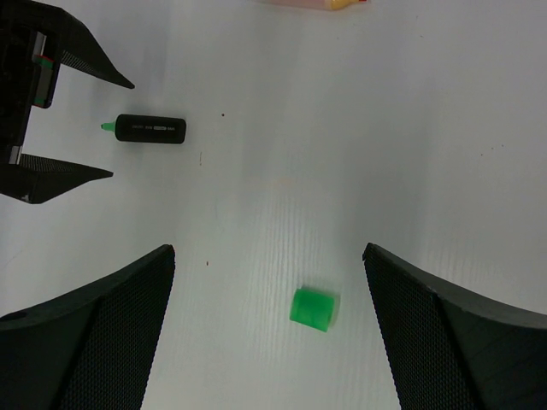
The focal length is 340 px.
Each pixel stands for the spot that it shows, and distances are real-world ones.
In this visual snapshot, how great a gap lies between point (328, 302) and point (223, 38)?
10.01 inches

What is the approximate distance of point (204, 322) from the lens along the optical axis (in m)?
0.30

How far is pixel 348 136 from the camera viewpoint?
0.27 meters

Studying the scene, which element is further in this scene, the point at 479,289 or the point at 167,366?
the point at 167,366

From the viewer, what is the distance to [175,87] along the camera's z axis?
0.33 m

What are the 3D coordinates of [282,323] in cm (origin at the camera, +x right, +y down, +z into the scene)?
(0.9, 9.8, 27.9)

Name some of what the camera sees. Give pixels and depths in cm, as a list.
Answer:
- bright green cap (311, 309): 26.0 cm

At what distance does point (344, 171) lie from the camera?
267mm

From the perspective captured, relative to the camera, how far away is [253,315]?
0.945 feet

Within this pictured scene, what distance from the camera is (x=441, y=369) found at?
0.272ft

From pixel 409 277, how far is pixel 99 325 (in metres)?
0.09

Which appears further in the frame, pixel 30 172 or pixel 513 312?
pixel 30 172

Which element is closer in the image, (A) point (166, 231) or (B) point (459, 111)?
(B) point (459, 111)

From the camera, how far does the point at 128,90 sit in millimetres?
348

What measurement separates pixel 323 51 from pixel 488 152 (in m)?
0.15

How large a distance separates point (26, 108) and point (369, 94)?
234 mm

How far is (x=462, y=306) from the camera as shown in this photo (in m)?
0.08

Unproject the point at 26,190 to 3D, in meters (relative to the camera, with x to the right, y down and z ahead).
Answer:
(-0.161, -0.011, 0.217)
